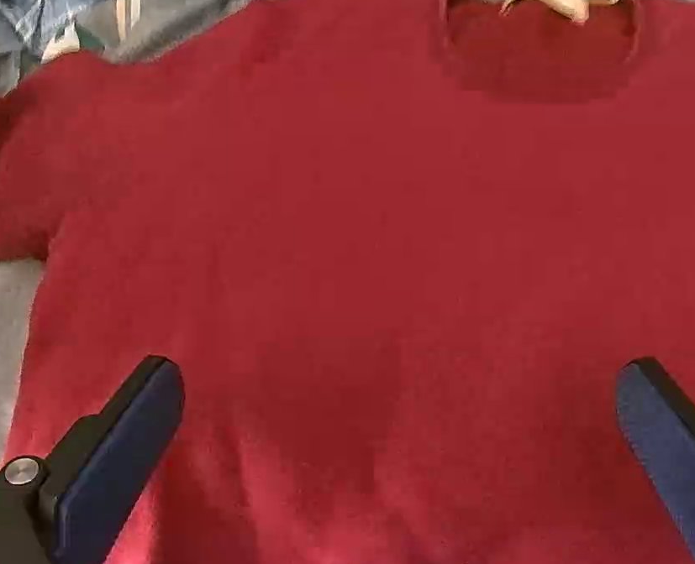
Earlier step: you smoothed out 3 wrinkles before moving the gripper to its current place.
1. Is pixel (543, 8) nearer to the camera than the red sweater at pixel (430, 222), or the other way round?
The red sweater at pixel (430, 222)
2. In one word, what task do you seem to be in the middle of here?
Folding
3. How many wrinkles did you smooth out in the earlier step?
I smoothed out 3 wrinkles in the earlier step.
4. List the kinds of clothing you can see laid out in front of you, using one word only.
Top
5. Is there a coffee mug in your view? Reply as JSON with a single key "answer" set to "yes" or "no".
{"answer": "no"}
